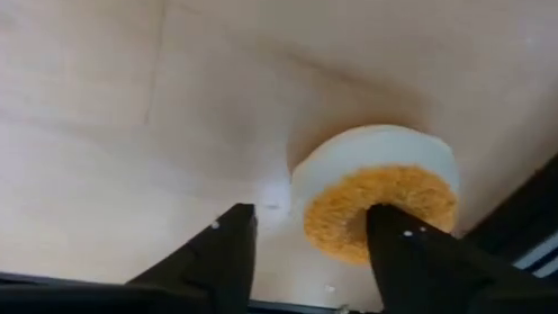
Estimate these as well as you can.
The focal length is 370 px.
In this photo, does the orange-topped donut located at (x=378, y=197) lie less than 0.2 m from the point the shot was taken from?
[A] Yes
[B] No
A
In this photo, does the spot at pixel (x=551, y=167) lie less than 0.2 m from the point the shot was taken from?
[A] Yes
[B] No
A
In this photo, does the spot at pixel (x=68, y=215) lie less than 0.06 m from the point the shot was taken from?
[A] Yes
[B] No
B
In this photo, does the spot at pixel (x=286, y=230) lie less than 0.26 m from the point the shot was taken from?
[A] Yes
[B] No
A
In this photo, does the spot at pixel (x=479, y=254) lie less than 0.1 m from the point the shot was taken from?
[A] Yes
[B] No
A
